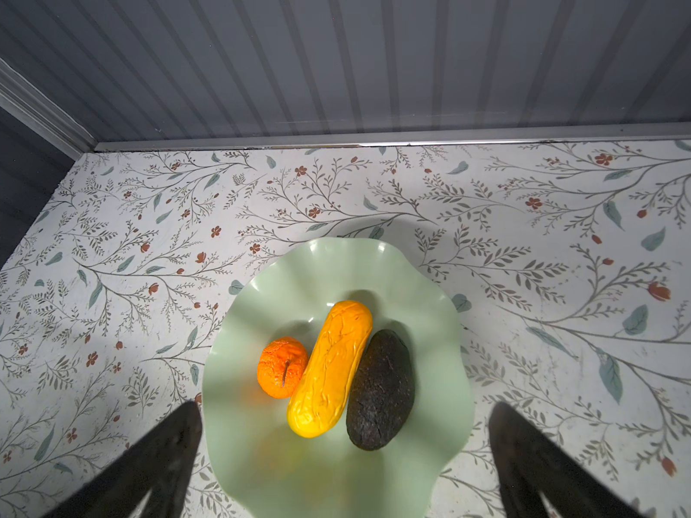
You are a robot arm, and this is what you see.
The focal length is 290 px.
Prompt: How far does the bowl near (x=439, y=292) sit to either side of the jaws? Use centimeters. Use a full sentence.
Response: I need to move sideways to line up with the bowl near (x=439, y=292), and the move is 8.0 cm to the right.

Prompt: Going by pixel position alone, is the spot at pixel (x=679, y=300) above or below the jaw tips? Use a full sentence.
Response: In the image, the spot at pixel (x=679, y=300) is above the jaw tips.

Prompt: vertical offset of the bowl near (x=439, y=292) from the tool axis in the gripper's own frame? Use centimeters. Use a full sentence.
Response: The TCP, moving up or down in the gripper's own frame to center on the bowl near (x=439, y=292), needs to go 4.9 cm down.

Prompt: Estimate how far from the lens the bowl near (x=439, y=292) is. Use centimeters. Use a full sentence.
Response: The bowl near (x=439, y=292) appears at a camera distance of 24.2 cm.

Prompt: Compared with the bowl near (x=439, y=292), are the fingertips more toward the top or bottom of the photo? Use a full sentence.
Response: The fingertips are closer to the bottom edge than the bowl near (x=439, y=292).

